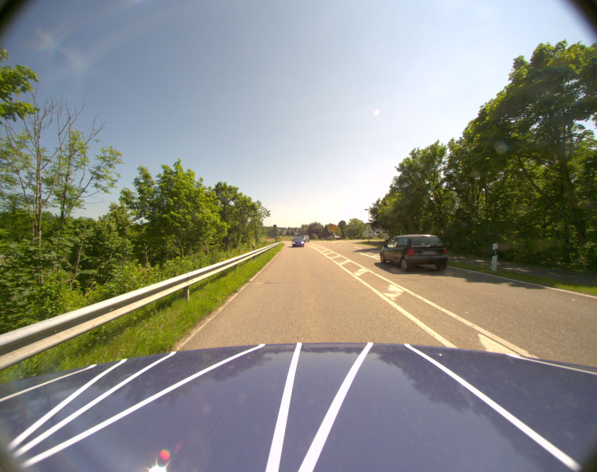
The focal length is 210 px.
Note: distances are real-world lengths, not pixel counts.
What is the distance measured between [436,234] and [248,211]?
974 inches

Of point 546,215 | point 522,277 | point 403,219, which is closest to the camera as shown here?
point 522,277

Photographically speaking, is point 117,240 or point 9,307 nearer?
point 9,307

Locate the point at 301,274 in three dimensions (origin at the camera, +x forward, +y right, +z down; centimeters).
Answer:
(884, 9, 151)

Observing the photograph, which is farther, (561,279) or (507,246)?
(507,246)

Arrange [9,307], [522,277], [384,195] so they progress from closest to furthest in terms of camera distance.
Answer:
[9,307], [522,277], [384,195]

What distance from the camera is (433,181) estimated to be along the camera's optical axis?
20.5 m

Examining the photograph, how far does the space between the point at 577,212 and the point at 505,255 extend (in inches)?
161

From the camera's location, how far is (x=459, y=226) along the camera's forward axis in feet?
61.6

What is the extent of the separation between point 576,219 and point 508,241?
3.17 meters

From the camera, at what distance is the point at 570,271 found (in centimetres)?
962

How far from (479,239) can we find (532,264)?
13.8ft

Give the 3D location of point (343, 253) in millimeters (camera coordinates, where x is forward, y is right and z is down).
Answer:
(17298, 3600, 1277)

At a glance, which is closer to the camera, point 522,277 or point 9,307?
point 9,307

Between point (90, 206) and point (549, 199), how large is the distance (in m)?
23.7

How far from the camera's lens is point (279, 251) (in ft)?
72.5

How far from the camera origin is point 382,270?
909 centimetres

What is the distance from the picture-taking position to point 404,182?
21340 millimetres

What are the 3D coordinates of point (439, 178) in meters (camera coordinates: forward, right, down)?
(21.36, 14.22, -6.06)

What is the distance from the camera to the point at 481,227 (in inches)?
670

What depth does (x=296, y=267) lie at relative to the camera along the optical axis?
10630 millimetres

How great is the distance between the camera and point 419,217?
92.2 ft

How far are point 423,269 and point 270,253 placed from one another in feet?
41.4
